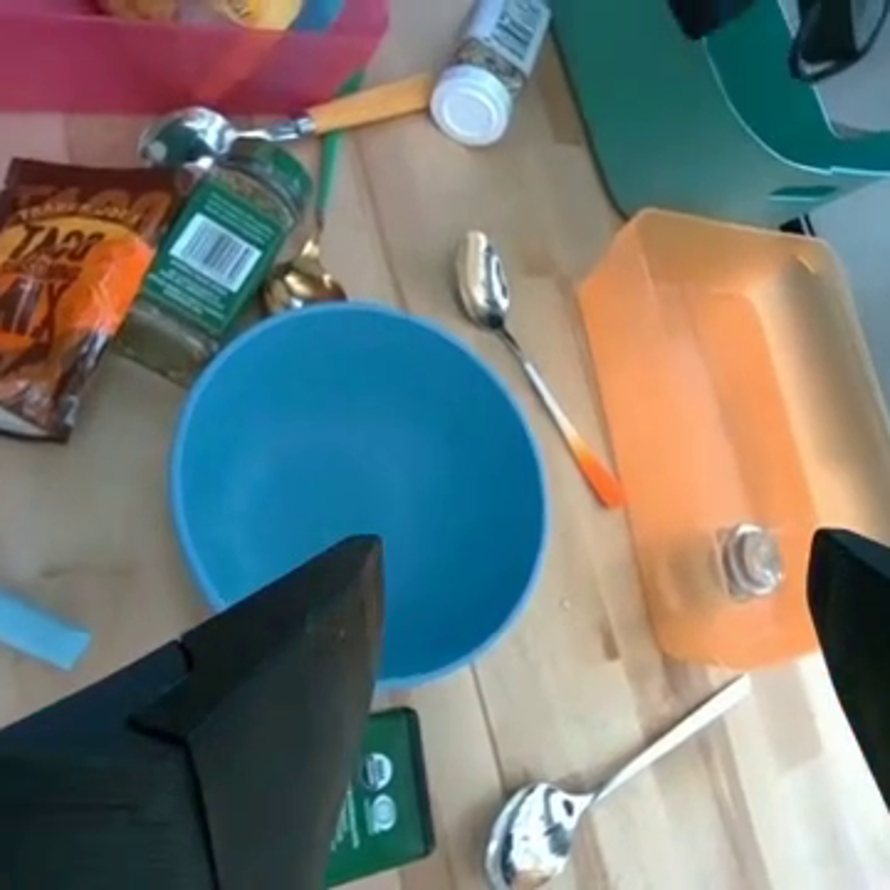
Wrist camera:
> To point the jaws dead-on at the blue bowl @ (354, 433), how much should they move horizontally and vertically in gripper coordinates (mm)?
Left: 94 mm / down: 70 mm.
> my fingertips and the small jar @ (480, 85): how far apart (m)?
Approx. 0.399 m.
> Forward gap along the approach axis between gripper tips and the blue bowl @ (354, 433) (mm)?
Approx. 243 mm.
